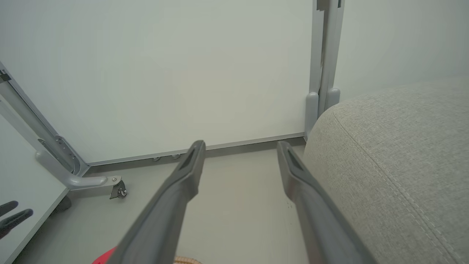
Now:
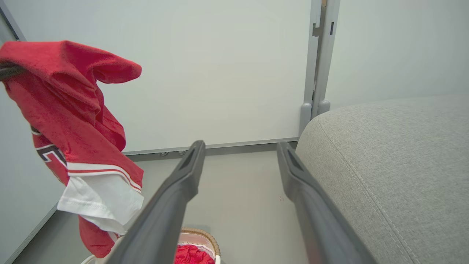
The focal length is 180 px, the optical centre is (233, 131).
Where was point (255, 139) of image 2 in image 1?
[255, 137]
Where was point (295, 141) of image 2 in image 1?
[300, 138]
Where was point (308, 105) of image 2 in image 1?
[315, 94]
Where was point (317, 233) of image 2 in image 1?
on the gripper
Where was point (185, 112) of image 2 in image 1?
[174, 112]
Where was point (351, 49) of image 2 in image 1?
[364, 24]
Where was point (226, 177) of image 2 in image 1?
[226, 182]
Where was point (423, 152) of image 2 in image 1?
out of view
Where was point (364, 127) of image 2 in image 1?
[400, 121]
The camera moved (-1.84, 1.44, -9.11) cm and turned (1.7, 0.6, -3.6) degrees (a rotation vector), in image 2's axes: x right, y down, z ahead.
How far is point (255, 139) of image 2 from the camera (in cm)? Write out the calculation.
Same point in image 1: (255, 137)
Lens distortion: small
With the camera's turn undone = (255, 137) rotated by (-1.7, -0.6, 3.6) degrees = (253, 144)
Parallax in y = 144 - 139 = 5 px, too small to triangulate
Depth by eye ~ 78.6 cm
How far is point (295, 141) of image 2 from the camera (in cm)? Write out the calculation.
Same point in image 1: (300, 138)
Lens distortion: small
With the camera's turn undone = (300, 138) rotated by (-1.7, -0.6, 3.6) degrees = (297, 147)
Parallax in y = 147 - 141 = 6 px, too small to triangulate
Depth by eye ~ 79.5 cm
